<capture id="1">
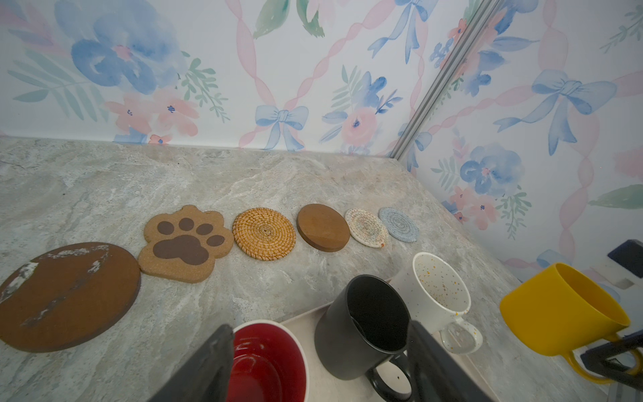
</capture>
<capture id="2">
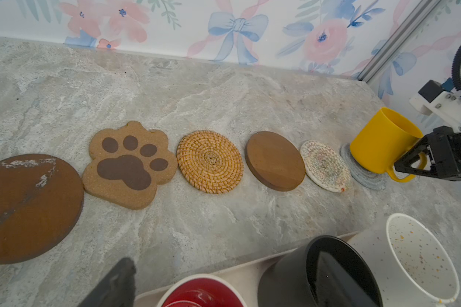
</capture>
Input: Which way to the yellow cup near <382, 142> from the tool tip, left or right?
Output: right
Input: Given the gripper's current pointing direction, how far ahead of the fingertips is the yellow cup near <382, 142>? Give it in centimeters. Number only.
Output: 31.2
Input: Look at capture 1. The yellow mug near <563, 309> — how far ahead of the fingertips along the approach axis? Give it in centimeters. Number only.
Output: 12.0
